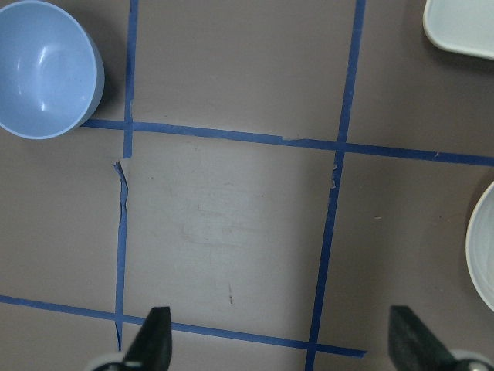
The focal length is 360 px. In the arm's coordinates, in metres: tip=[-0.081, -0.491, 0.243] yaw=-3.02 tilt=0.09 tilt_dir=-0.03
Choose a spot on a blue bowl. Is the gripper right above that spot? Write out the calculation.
Blue bowl: at (52, 73)
Spot straight below the gripper: (281, 215)
Error right in the picture ~ -0.256 m
Error up in the picture ~ 0.165 m
Picture right, in the arm's axes = (cos(yaw), sin(yaw)) = (cos(-3.02), sin(-3.02)) = (-0.993, -0.121)
Picture up, in the arm's axes = (-sin(yaw), cos(yaw)) = (0.121, -0.993)
Move = error right * picture right + error up * picture up = -0.256 * (-0.993, -0.121) + 0.165 * (0.121, -0.993) = (0.274, -0.133) m
New position = tip + move = (-0.081, -0.491) + (0.274, -0.133) = (0.193, -0.624) m
Length of the move = sqrt(0.274**2 + (-0.133)**2) = 0.305 m
Lined up (within 0.02 m)? 0.305 >= 0.02, so no
